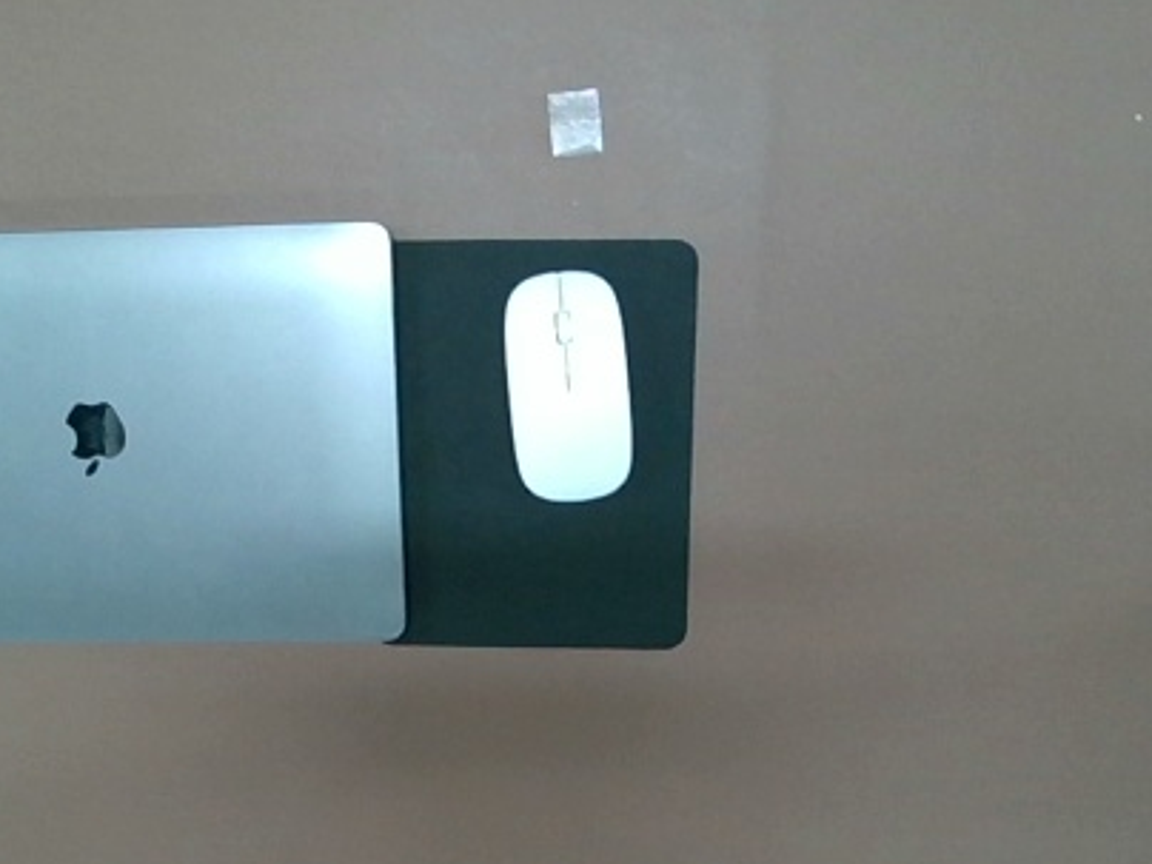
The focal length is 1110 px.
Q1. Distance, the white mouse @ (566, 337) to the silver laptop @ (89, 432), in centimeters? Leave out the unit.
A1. 24.4

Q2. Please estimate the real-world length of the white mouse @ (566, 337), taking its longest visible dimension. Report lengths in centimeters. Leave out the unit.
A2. 11.3

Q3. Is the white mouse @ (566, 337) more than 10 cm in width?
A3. no

